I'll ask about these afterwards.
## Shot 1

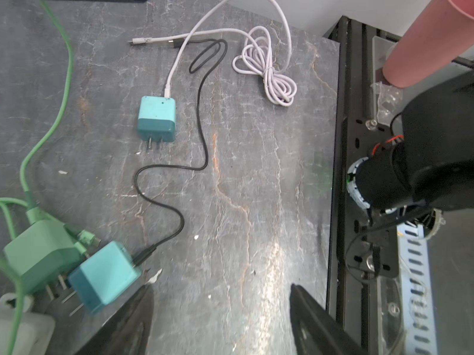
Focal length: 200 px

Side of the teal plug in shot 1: left.
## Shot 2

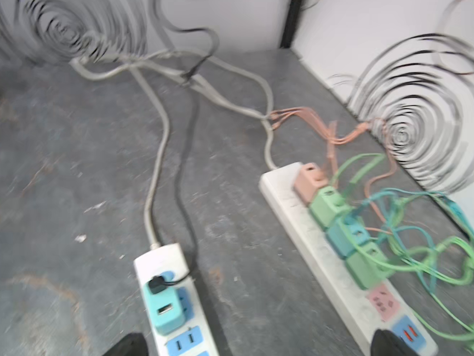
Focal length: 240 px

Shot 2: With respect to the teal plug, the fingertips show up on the right side of the frame.
